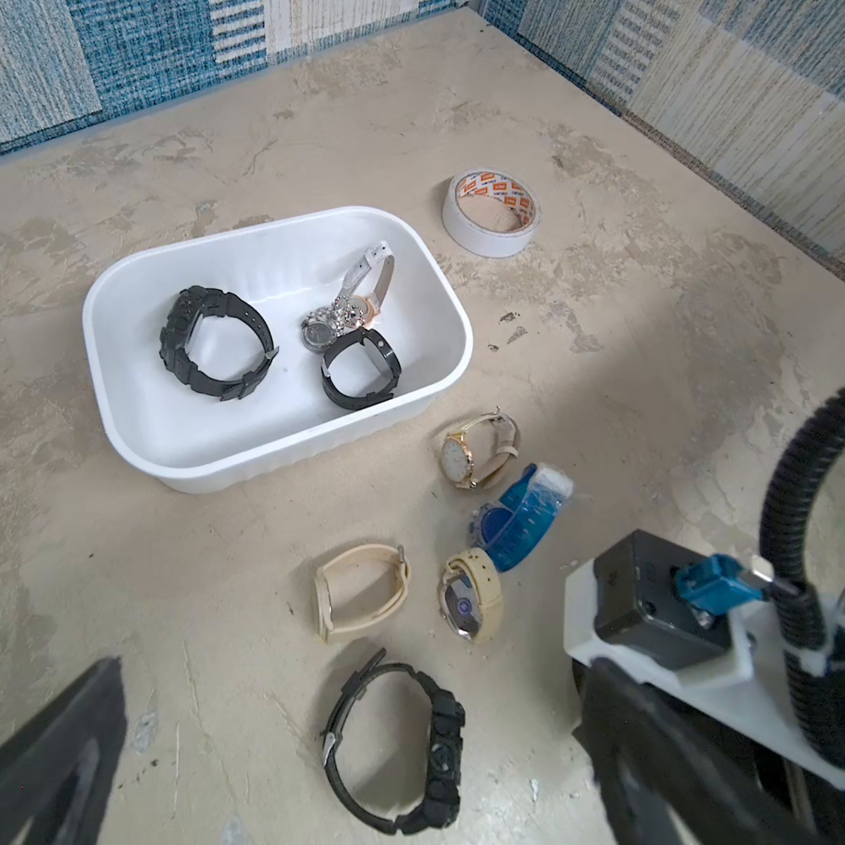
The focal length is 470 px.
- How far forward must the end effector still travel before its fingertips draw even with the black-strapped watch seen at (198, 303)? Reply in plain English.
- Looks like 0.267 m.
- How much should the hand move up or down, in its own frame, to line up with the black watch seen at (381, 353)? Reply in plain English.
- The up/down move of the end effector in its own frame that lines it up with the black watch seen at (381, 353) is 0.038 m down.
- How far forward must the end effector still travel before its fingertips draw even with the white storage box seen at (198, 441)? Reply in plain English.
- Looks like 0.225 m.
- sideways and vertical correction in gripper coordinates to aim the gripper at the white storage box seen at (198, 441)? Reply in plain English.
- Shift 0.111 m to the left and 0.081 m down.
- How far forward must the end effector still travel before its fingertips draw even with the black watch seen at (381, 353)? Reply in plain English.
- Looks like 0.274 m.
